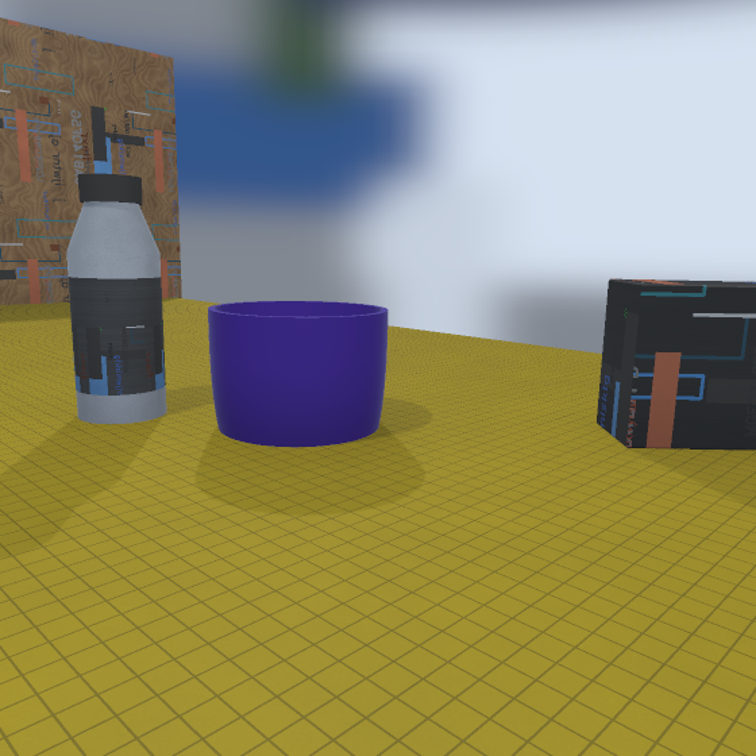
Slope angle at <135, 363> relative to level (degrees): 90
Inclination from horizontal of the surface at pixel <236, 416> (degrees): 84
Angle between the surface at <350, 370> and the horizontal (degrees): 88
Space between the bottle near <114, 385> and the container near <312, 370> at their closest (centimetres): 3.1
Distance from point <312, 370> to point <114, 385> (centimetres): 11.0
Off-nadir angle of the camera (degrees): 79
